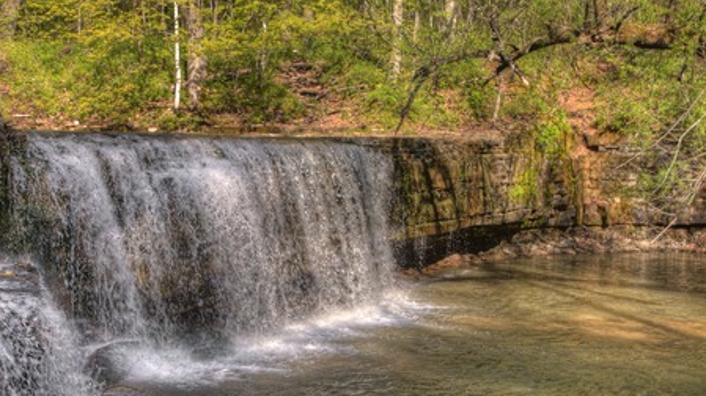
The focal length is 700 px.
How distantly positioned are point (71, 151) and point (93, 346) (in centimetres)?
248

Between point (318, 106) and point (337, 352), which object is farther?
point (318, 106)

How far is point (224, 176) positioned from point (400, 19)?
8.50 metres

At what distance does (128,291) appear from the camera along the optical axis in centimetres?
829

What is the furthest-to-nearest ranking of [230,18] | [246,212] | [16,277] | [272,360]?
[230,18], [246,212], [272,360], [16,277]

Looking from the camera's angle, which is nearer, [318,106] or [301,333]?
[301,333]

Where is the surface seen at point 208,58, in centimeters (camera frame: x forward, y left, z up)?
(1648, 339, 325)

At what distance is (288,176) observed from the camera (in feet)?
35.1

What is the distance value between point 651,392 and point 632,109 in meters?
4.48

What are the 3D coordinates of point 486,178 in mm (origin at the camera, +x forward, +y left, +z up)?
(13853, -2645, 383)

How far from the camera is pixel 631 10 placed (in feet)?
28.5

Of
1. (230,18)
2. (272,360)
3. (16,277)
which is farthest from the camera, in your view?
(230,18)

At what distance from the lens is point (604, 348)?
327 inches

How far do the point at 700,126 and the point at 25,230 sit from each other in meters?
7.85

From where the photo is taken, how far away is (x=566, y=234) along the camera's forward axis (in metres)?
15.3

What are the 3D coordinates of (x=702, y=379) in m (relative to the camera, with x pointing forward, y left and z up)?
(7.14, -3.59, -1.87)

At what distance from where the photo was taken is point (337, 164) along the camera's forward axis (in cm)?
1152

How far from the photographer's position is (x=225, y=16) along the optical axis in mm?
17635

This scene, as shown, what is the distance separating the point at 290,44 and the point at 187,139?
878 cm

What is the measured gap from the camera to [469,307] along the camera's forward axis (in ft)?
34.0

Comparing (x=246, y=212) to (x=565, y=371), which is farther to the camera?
(x=246, y=212)

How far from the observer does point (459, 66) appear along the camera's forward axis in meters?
15.6

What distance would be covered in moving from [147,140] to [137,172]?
67cm
